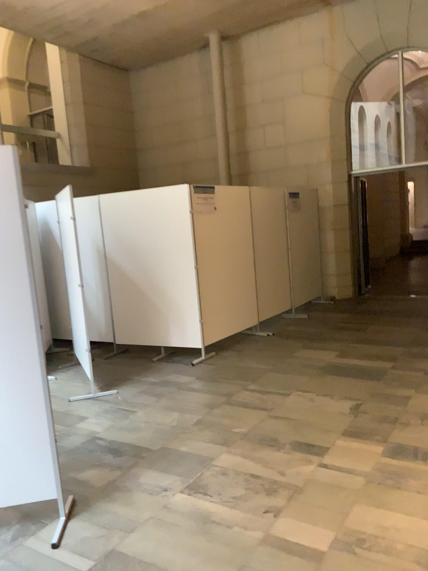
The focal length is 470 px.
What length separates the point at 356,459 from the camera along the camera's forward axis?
2.86 metres

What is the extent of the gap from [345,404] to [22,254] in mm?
2632

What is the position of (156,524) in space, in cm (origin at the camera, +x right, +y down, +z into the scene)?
(-30, 121, 239)

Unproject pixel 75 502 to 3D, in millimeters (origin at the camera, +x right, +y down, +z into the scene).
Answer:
(-774, 1213, 2639)

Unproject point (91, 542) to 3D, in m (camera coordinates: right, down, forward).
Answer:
(-0.60, 1.25, 2.30)

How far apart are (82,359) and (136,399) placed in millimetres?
600

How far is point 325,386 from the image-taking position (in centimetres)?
412

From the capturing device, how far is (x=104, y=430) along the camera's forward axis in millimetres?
3574

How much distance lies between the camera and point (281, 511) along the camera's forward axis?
2418 millimetres

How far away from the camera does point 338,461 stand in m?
2.85

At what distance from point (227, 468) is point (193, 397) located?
131cm

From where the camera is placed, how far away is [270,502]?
8.20 feet

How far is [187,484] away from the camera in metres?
2.73

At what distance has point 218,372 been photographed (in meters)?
4.79

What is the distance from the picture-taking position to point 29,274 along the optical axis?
7.68 ft

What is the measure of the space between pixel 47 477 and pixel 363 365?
3.11 m
